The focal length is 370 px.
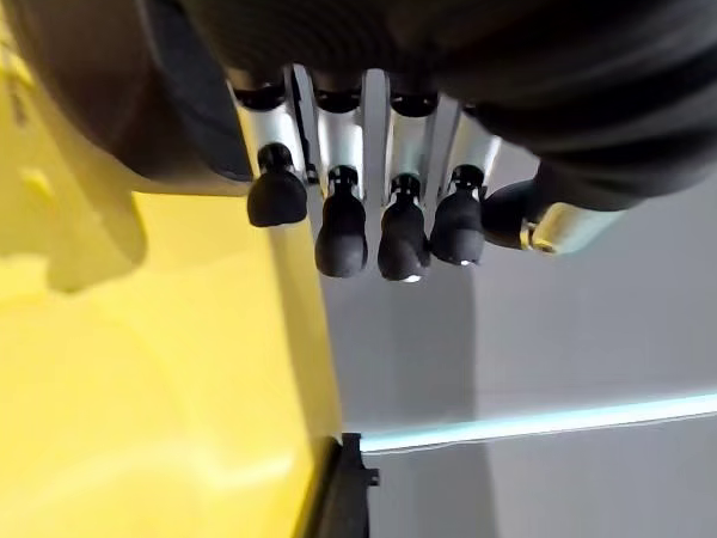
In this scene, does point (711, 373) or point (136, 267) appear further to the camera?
point (711, 373)

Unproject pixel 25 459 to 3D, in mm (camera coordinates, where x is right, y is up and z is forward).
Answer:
(-90, -52, 100)

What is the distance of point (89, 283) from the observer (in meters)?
0.131

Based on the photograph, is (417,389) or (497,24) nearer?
(497,24)

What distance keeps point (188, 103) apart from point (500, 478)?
0.787 m

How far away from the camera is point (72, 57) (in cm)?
13.0

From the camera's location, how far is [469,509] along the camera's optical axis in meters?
0.695

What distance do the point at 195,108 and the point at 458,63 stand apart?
130mm

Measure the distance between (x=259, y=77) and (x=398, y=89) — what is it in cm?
3.2

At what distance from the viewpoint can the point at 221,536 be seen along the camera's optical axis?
0.183 m

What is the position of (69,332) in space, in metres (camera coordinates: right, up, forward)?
(-0.092, -0.021, 0.121)

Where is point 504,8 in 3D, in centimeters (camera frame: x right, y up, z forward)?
(1.7, 3.0, 4.5)

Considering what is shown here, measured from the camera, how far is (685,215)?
0.643m

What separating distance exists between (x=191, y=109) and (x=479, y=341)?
0.645 m

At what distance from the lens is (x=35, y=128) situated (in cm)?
12.0

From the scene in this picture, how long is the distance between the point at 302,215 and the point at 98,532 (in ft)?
0.399

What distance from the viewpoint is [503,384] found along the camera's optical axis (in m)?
0.687

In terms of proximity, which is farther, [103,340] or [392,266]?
[103,340]

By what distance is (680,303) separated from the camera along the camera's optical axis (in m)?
0.646

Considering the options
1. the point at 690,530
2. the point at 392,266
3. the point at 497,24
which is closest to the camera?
the point at 497,24

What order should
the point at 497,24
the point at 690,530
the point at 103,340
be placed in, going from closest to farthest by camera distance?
the point at 497,24 < the point at 103,340 < the point at 690,530

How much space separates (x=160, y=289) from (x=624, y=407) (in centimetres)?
79.7

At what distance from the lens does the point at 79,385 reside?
121 millimetres
